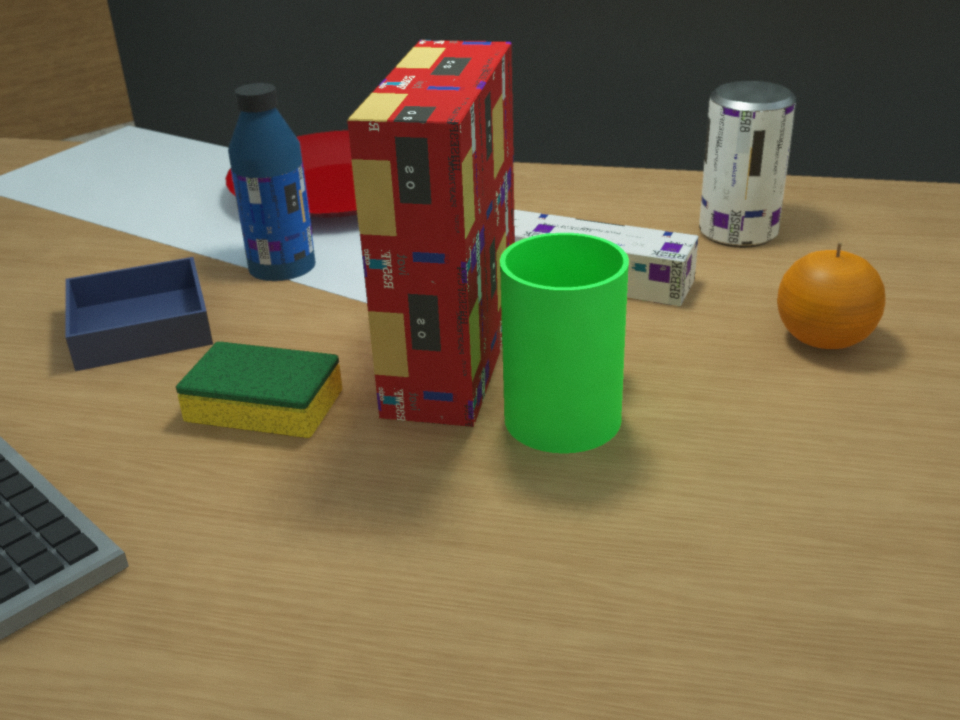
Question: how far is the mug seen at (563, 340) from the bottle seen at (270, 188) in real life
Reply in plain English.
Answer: The real-world distance between the bottle seen at (270, 188) and the mug seen at (563, 340) is approximately 32 cm.

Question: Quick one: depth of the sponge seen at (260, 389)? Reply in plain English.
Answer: Relative to the camera, the sponge seen at (260, 389) sits at a depth of 64 cm.

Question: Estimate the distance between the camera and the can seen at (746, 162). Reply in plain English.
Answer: Along the camera's viewing axis, the can seen at (746, 162) is 81 cm out.

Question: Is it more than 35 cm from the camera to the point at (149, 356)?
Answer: yes

